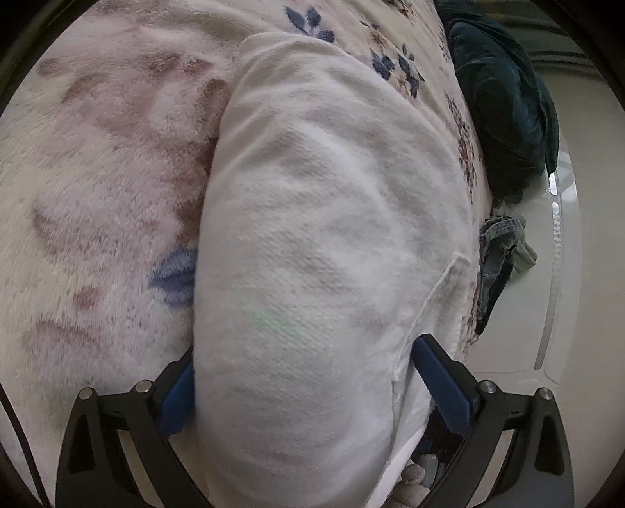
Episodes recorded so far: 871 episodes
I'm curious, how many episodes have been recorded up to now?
So far, 871 episodes have been recorded.
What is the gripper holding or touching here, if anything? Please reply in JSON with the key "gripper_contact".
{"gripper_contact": "folded white cloth"}
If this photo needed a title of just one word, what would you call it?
Laundry
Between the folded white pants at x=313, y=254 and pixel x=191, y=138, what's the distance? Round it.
0.07 m
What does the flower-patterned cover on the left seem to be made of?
It seems to be made of a soft, plush fleece-like fabric.
